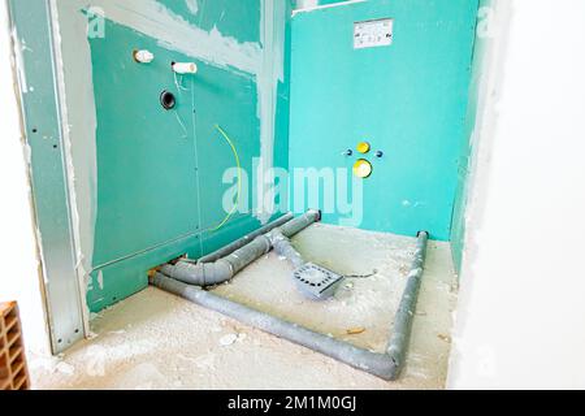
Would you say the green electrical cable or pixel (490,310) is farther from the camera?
The green electrical cable
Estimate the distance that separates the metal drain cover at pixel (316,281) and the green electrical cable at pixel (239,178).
66.6 cm
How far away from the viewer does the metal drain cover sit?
117.5 cm
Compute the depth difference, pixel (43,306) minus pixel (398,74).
-86.0 cm
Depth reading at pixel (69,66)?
93.6 cm
